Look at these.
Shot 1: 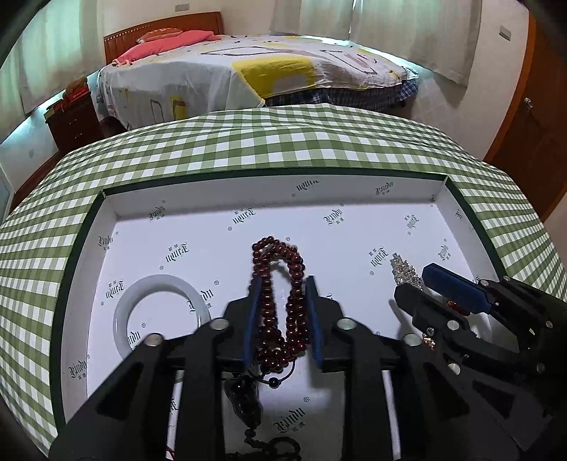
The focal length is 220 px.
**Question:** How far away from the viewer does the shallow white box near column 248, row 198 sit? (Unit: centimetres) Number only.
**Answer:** 16.9

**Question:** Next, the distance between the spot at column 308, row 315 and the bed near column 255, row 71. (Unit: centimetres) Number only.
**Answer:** 40.6

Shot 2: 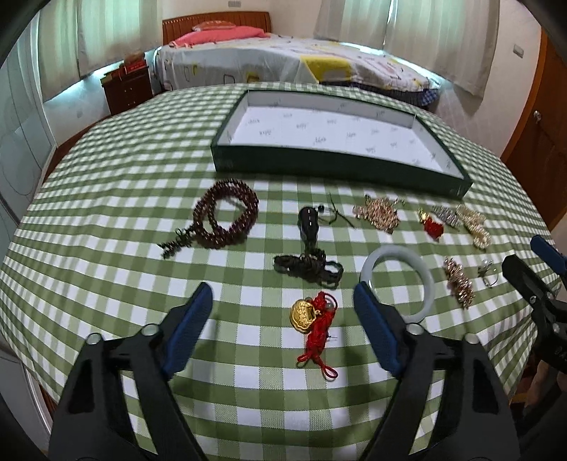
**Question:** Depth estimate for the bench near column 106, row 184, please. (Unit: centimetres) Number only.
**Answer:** 21.2

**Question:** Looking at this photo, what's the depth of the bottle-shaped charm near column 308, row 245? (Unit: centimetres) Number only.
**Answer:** 17.1

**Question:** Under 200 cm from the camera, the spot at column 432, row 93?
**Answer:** yes

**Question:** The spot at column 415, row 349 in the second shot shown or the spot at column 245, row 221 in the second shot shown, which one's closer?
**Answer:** spot at column 415, row 349 in the second shot shown

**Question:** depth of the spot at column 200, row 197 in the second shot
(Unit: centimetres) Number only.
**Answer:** 20.2

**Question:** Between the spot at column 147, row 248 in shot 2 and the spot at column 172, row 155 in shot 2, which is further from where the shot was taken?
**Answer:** spot at column 172, row 155 in shot 2

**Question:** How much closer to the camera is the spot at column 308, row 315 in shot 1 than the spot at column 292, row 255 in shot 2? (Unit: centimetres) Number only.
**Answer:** 6.6

